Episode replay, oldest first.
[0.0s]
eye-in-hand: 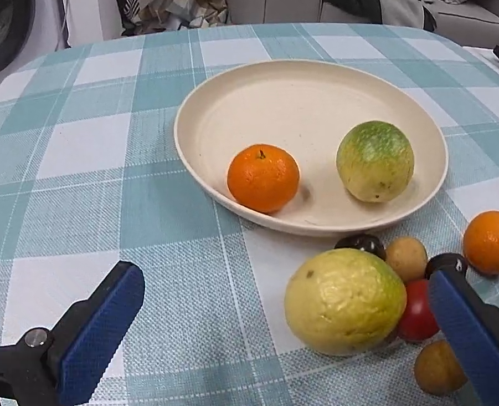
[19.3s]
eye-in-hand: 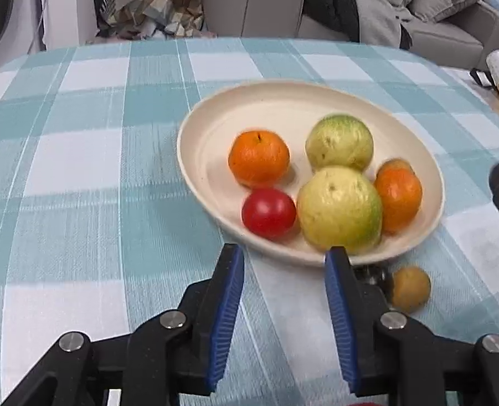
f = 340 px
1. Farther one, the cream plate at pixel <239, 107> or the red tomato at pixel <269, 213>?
The cream plate.
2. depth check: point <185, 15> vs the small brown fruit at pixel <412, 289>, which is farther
Point <185, 15>.
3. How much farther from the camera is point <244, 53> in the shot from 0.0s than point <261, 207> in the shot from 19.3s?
19.8 cm.
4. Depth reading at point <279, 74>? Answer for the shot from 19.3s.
42.1 cm.
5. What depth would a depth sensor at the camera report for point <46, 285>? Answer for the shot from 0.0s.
19.1 cm.
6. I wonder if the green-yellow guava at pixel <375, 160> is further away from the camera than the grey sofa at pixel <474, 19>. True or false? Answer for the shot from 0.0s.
False.
